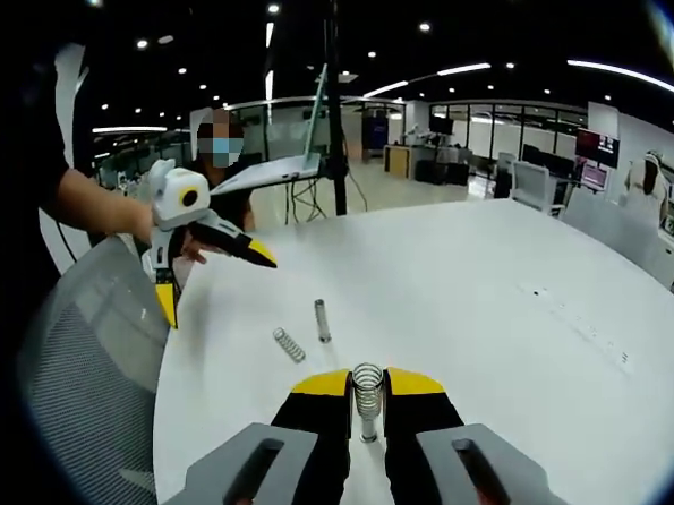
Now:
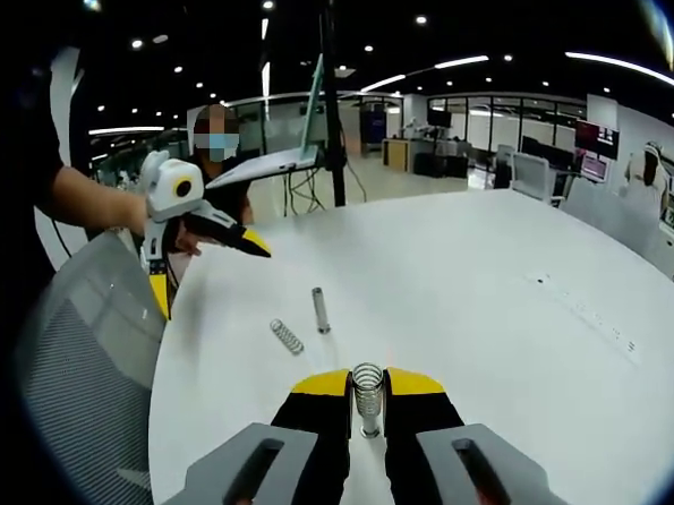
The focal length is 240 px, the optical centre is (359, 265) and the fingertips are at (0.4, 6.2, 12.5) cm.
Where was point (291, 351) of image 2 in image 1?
[293, 359]
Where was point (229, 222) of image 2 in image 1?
[235, 232]
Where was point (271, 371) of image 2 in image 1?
[273, 379]
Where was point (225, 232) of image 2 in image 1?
[232, 242]
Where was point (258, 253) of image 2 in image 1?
[264, 263]
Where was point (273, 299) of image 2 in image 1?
[276, 308]
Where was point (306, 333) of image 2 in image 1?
[308, 342]
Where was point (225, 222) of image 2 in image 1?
[232, 232]
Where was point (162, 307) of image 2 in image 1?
[168, 316]
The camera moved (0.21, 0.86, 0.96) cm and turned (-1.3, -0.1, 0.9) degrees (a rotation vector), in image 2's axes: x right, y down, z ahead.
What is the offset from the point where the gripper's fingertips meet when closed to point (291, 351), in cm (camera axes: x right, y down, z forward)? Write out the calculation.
In image 1: (293, 359)
Lens distortion: small
With the camera's turn undone = (293, 359) rotated by (1.3, 0.1, -0.9) degrees = (295, 354)
Disparity in x = 295 - 291 = 4 px, too small to triangulate
Depth by eye ≈ 24.6 cm
Right of the camera ≈ -7.5 cm
Down from the camera ≈ 9.5 cm
From the fingertips = (right, down, depth) - fingertips = (-7.5, 9.5, 24.6) - (0.4, 6.2, 12.5) = (-7.9, 3.3, 12.1) cm
Between the fingers? no
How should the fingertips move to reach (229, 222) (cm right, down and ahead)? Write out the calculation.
In image 1: (235, 232)
Lens distortion: too large to triangulate
Depth by eye ≈ 28.3 cm
Right of the camera ≈ -17.4 cm
Down from the camera ≈ -5.8 cm
From the fingertips = (right, down, depth) - fingertips = (-17.4, -5.8, 28.3) - (0.4, 6.2, 12.5) = (-17.8, -12.0, 15.8) cm
Between the fingers? no
